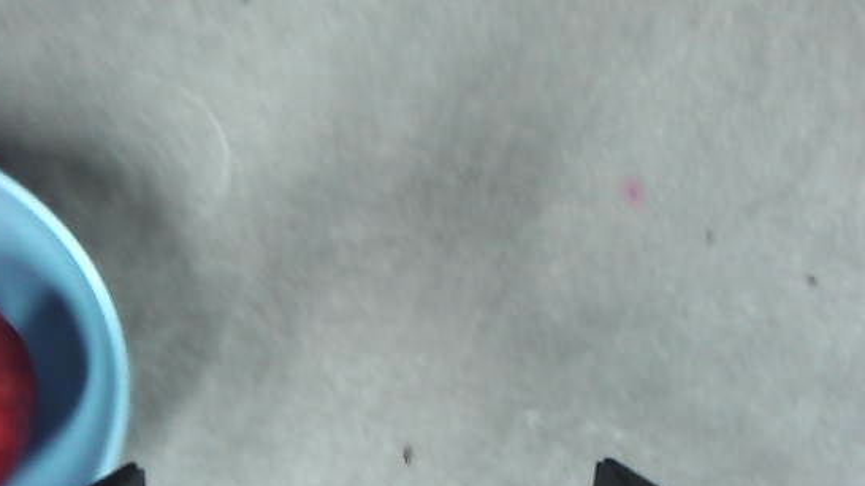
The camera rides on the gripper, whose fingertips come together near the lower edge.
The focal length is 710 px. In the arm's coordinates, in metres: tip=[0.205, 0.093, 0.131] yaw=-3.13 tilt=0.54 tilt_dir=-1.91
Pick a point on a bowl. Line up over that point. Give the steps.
Bowl: pixel (91, 361)
Spot straight below the gripper: (299, 447)
Gap right in the image ≈ -0.062 m
Gap up in the image ≈ 0.026 m
Image right, in the arm's axes = (cos(yaw), sin(yaw)) = (cos(-3.13), sin(-3.13)) = (-1.000, -0.012)
Image up, in the arm's axes = (-sin(yaw), cos(yaw)) = (0.012, -1.000)
Move = gap right · image right + gap up · image up = -0.062 · (-1.000, -0.012) + 0.026 · (0.012, -1.000) = (0.062, -0.025) m
Target = tip + move = (0.205, 0.093) + (0.062, -0.025) = (0.267, 0.068) m
Length of the move = √(0.062² + (-0.025)²) = 0.067 m
Lined up to begin with (within 0.02 m)? 0.067 ≥ 0.02, so no
